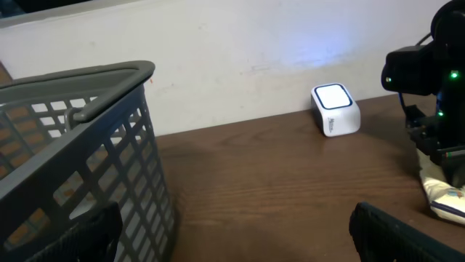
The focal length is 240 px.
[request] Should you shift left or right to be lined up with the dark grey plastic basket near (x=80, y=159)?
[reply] Hmm, left.
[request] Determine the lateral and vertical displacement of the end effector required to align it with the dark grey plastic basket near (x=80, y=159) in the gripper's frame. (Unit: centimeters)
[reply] Go 12 cm left and 3 cm down.
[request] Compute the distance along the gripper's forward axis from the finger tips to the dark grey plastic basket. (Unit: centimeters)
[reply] 8 cm from the fingertips.
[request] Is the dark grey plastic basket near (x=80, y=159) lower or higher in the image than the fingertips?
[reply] In the image, the dark grey plastic basket near (x=80, y=159) appears higher than the fingertips.
